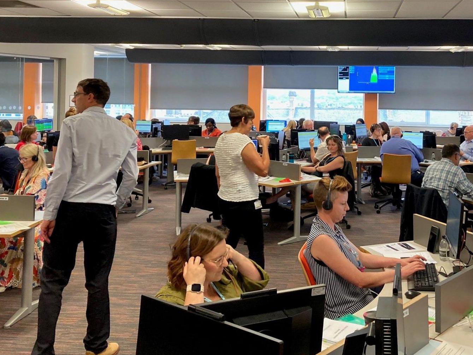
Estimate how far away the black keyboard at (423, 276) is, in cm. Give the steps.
Edge pixels: (426, 263), (426, 291)
Real size ≈ 15.0 cm
Size in pixels = 291 - 263 = 28 px
Focal length ≈ 490 px
Depth = focal length * real size / size in pixels = 490 * 15.0 / 28 = 262.5 cm
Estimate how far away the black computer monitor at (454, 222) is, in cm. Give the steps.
Edge pixels: (454, 193), (454, 258)
Real size ≈ 38.0 cm
Size in pixels = 258 - 193 = 65 px
Depth = focal length * real size / size in pixels = 490 * 38.0 / 65 = 286.5 cm
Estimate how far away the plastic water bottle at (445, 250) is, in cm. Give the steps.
Edge pixels: (444, 235), (444, 261)
Real size ≈ 16.4 cm
Size in pixels = 261 - 235 = 26 px
Depth = focal length * real size / size in pixels = 490 * 16.4 / 26 = 309.1 cm
